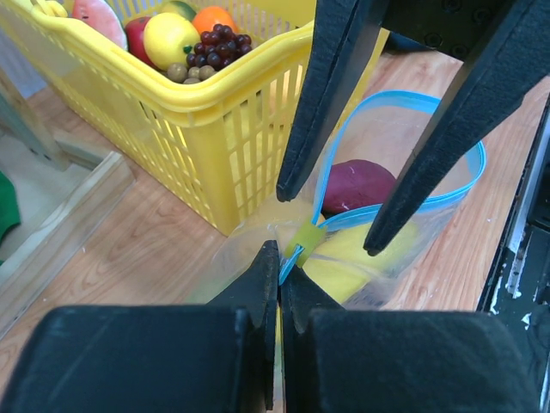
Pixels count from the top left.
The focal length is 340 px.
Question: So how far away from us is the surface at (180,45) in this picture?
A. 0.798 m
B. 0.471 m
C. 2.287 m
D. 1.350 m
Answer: B

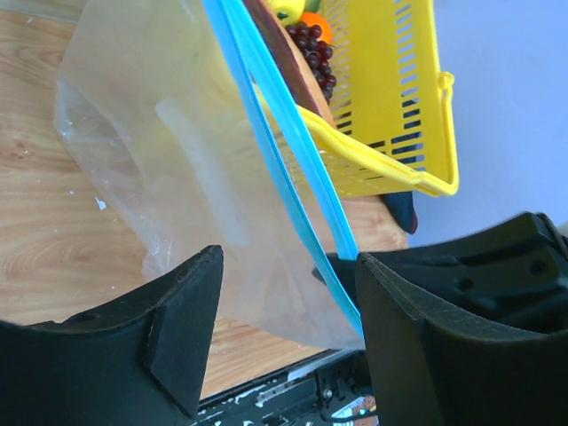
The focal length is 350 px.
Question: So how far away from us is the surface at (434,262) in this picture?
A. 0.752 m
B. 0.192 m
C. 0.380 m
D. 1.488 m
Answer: B

